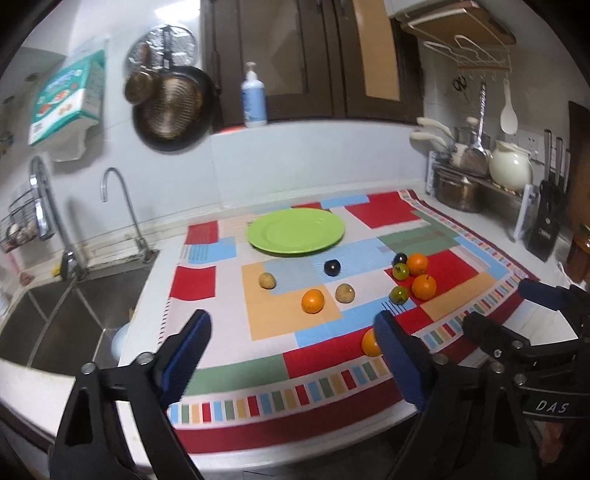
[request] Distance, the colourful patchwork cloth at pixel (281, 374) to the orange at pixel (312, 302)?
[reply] around 0.106m
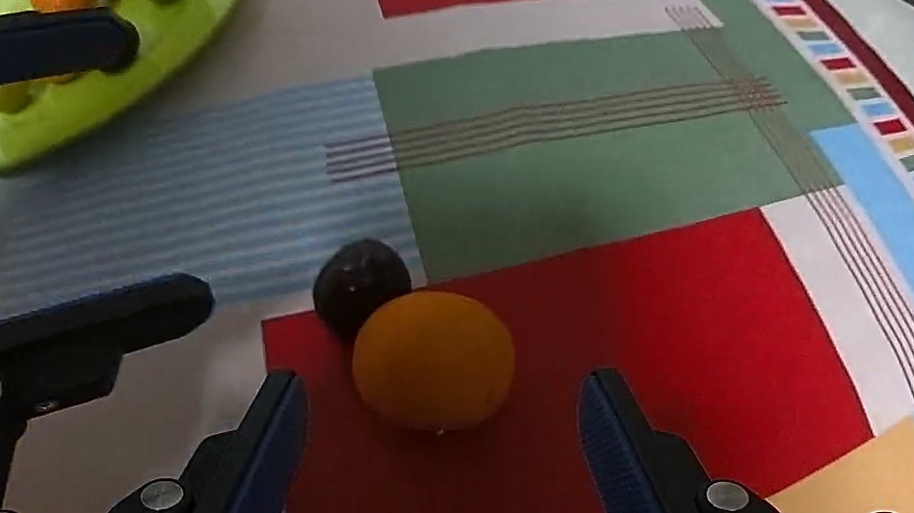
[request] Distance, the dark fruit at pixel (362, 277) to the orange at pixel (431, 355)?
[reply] around 0.035m
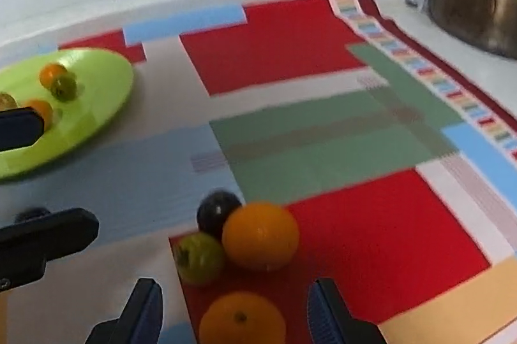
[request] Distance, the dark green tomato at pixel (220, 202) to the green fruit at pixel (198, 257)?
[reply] around 0.038m
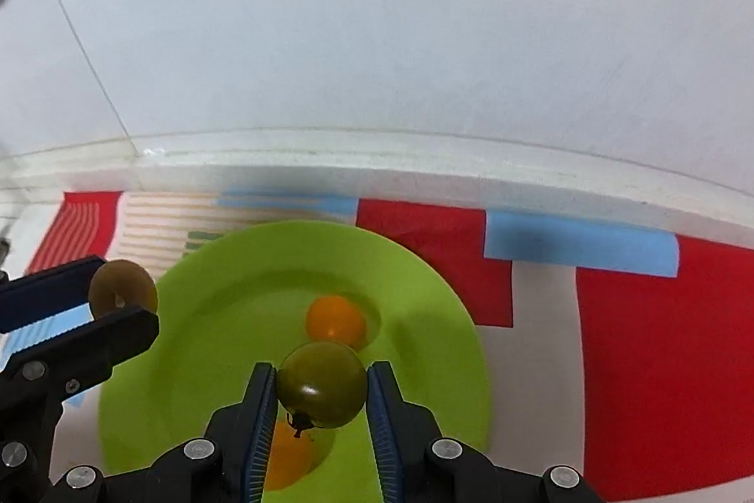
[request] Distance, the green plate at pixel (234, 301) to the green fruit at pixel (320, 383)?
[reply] around 0.151m
